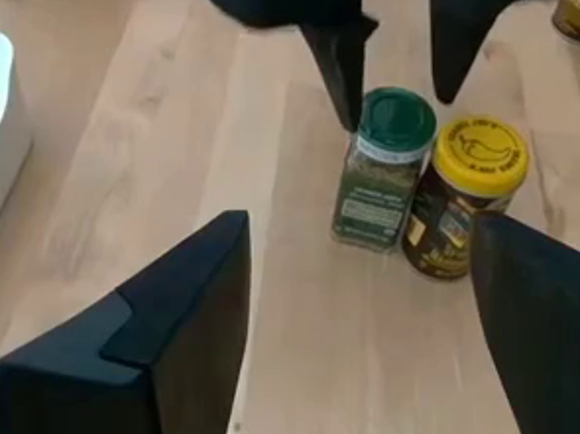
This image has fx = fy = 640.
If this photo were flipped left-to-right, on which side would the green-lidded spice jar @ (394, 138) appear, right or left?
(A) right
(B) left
(B) left
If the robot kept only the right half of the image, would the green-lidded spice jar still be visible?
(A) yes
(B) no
(A) yes
